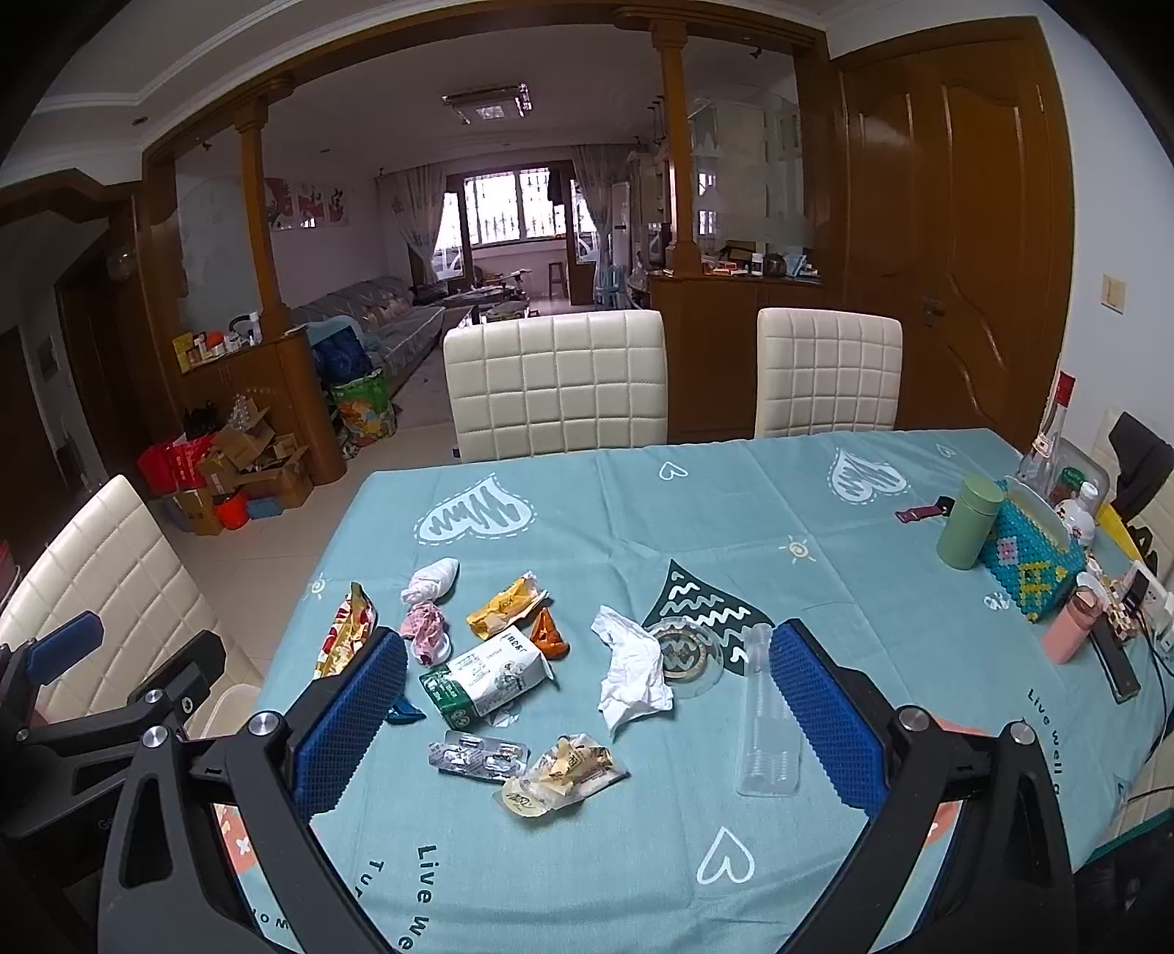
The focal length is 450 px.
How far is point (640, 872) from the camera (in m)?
0.240
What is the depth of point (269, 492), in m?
2.004
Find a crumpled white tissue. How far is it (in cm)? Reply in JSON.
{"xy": [630, 664], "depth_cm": 37.1}
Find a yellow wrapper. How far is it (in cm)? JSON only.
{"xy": [507, 605], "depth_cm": 45.0}
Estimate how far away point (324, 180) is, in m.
3.145
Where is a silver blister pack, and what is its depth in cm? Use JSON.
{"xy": [478, 756], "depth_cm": 30.3}
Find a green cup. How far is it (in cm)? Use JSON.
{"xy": [968, 521], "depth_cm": 42.0}
